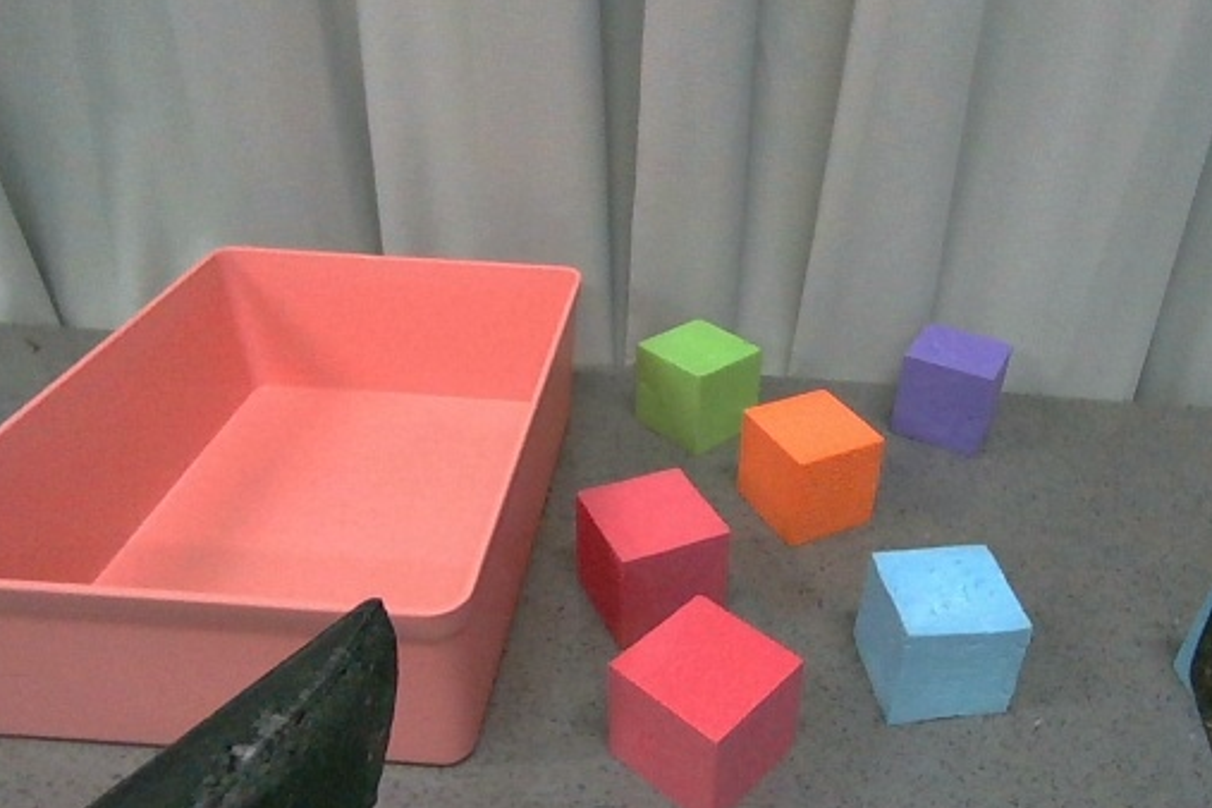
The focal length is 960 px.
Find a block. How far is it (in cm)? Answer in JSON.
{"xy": [704, 689], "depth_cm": 38.9}
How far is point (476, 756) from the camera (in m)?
0.424
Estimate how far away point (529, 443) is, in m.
0.474
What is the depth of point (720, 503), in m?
0.593
